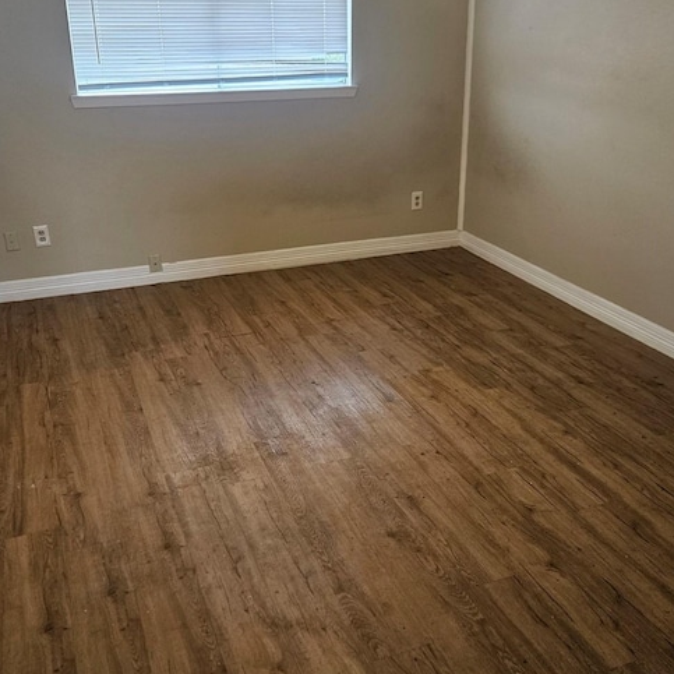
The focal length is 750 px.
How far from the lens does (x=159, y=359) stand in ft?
11.7

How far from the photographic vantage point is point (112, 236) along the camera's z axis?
4372mm

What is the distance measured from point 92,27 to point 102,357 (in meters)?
1.81

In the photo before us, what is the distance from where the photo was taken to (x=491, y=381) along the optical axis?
334 centimetres

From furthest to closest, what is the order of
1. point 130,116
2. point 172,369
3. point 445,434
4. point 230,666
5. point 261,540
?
point 130,116, point 172,369, point 445,434, point 261,540, point 230,666

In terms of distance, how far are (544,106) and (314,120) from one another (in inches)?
53.9

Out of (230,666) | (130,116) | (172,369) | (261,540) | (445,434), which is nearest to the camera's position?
(230,666)

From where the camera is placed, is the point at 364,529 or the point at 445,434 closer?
the point at 364,529

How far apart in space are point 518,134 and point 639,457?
2.34 m

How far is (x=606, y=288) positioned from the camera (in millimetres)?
3904

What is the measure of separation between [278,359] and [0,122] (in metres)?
1.99

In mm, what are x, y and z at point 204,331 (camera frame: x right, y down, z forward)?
(-686, -30, 3879)

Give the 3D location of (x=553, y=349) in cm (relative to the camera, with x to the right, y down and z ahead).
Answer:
(105, 6, 364)

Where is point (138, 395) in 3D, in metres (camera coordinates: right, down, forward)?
(-0.85, 0.25, 3.24)

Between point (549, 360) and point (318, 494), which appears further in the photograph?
point (549, 360)

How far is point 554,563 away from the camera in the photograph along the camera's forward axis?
2246 mm

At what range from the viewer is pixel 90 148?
4.15m

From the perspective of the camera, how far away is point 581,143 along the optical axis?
12.8ft

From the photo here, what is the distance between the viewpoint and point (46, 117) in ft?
13.2

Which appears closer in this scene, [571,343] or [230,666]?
[230,666]

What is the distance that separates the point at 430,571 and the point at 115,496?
3.60 ft

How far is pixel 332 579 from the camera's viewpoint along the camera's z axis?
2200mm

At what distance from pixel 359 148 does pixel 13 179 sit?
2.05 m
